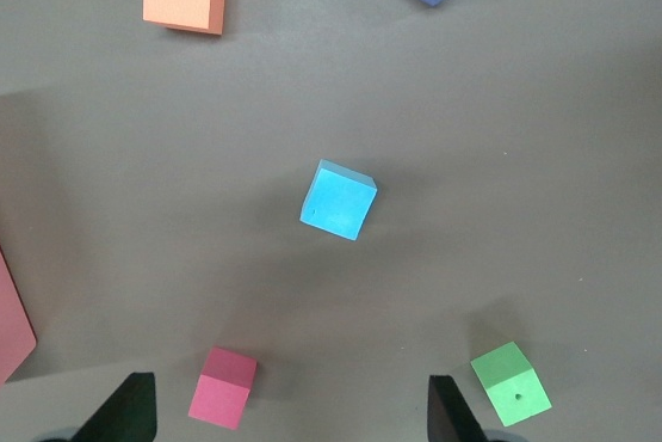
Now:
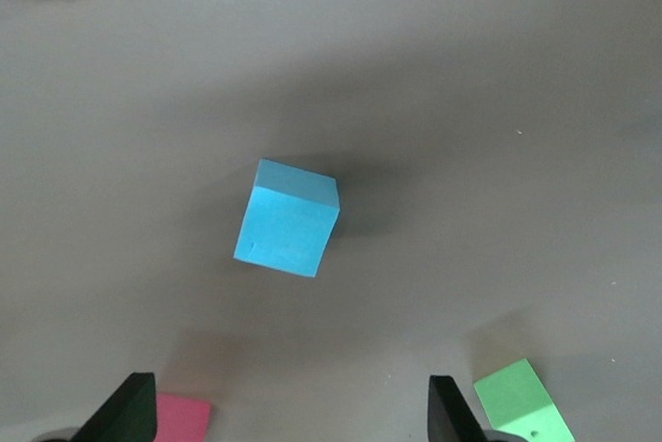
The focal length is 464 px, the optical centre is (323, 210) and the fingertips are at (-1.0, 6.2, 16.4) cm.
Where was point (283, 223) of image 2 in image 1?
[337, 197]
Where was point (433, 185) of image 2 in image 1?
[443, 187]
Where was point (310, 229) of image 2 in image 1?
[355, 203]
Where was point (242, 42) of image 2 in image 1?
[318, 78]
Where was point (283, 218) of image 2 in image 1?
[337, 193]
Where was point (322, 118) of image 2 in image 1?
[367, 133]
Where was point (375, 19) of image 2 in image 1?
[407, 69]
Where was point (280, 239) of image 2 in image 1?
[334, 208]
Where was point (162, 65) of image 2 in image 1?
[262, 89]
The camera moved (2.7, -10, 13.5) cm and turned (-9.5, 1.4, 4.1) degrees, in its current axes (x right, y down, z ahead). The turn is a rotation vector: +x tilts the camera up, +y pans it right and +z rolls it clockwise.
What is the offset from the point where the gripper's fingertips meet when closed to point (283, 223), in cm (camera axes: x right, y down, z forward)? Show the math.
Same point in image 1: (337, 197)
Lens distortion: small
Corrected for the turn = (337, 197) rotated by (9.5, -1.4, -4.1) degrees = (322, 118)
Disparity in y = 118 - 223 = -105 px
Pixels from centre = 118 - 210 = -92 px
Depth = (focal length × move down - pixels from centre × move ahead) / disparity = (464 × (-10) - (-92) × 13.5) / (-105) = (-4640 - (-1242)) / (-105) = -3398 / (-105) = 32.4 cm
Right of the camera = (x - centre x) × depth / focal length = (283 - 323) × 32.4 / 464 = -2.8 cm
Down from the camera = (y - centre y) × depth / focal length = (223 - 210) × 32.4 / 464 = 0.9 cm
Offset = (right, down, depth) - fingertips = (-2.8, 0.9, 32.4) - (-1.0, 6.2, 16.4) = (-1.8, -5.3, 16.0) cm
Between the fingers? no
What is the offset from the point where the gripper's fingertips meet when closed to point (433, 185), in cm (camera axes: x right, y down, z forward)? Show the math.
Same point in image 1: (443, 187)
Lens distortion: small
Corrected for the turn = (443, 187) rotated by (9.5, -1.4, -4.1) degrees = (429, 101)
Disparity in y = 101 - 185 = -84 px
Pixels from centre = 101 - 210 = -109 px
Depth = (focal length × move down - pixels from centre × move ahead) / disparity = (464 × (-10) - (-109) × 13.5) / (-84) = (-4640 - (-1471.5)) / (-84) = -3168.5 / (-84) = 37.7 cm
Right of the camera = (x - centre x) × depth / focal length = (433 - 323) × 37.7 / 464 = 8.9 cm
Down from the camera = (y - centre y) × depth / focal length = (185 - 210) × 37.7 / 464 = -2.0 cm
Offset = (right, down, depth) - fingertips = (8.9, -2.0, 37.7) - (-1.0, 6.2, 16.4) = (9.9, -8.2, 21.3) cm
Between the fingers? no
